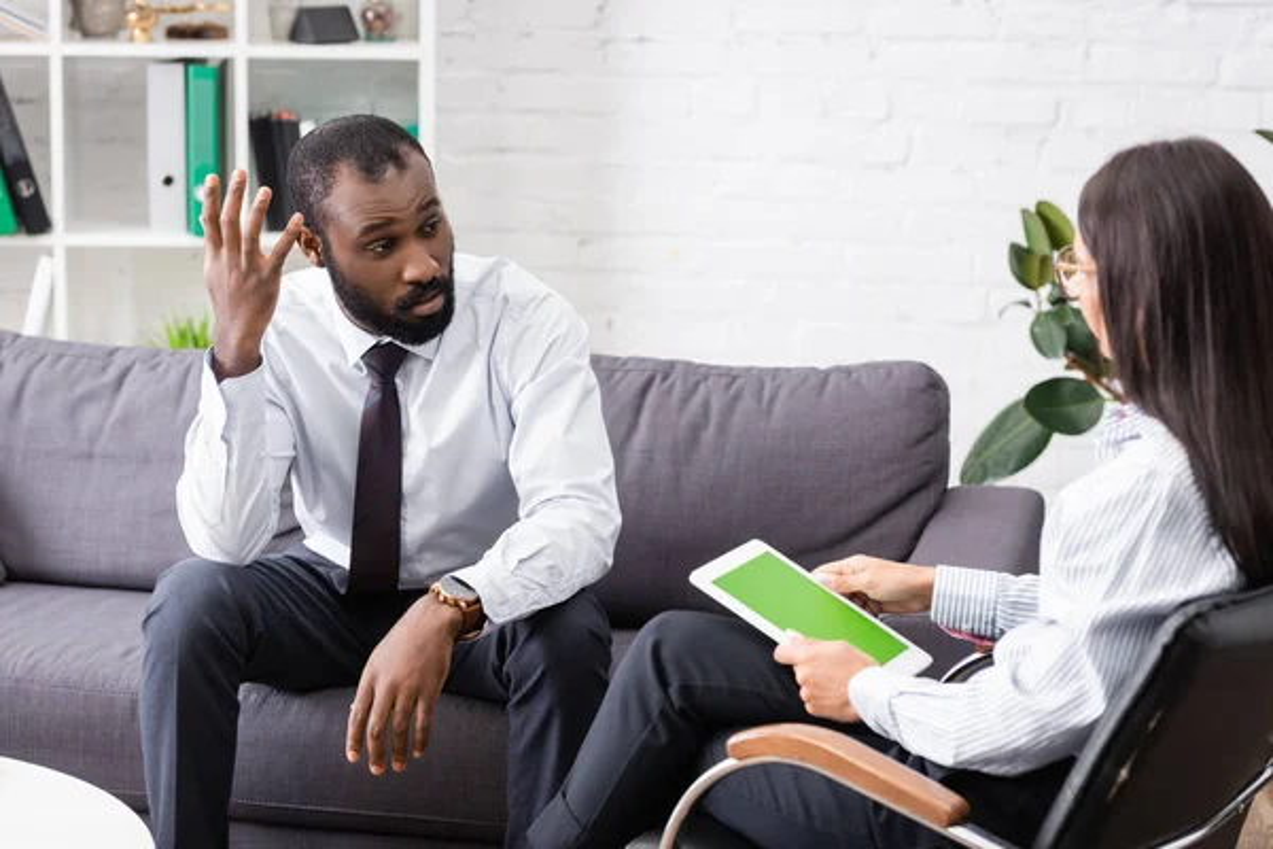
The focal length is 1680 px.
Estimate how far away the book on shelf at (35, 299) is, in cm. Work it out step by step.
Edge pixels: (50, 254), (31, 336)
Physical span ≈ 17.5 cm
Span in pixels = sqrt((50 - 31)^2 + (336 - 254)^2) = 84 px
Distance = focal length * physical span / span in pixels = 1680 * 17.5 / 84 = 350.0 cm
